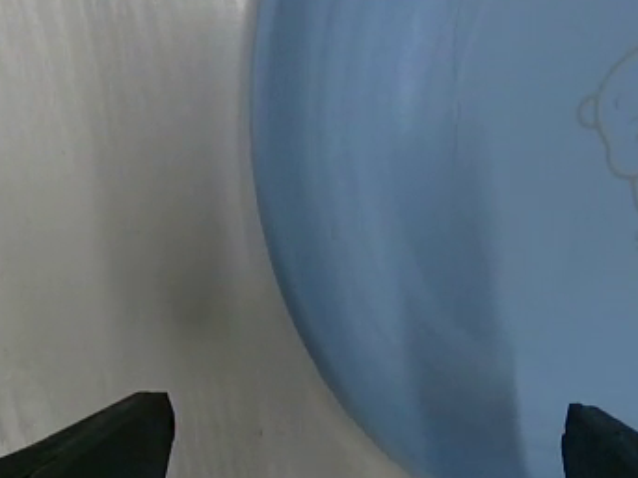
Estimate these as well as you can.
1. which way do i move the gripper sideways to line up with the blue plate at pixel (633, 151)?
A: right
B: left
A
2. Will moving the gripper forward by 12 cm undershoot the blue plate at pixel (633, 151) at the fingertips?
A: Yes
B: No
B
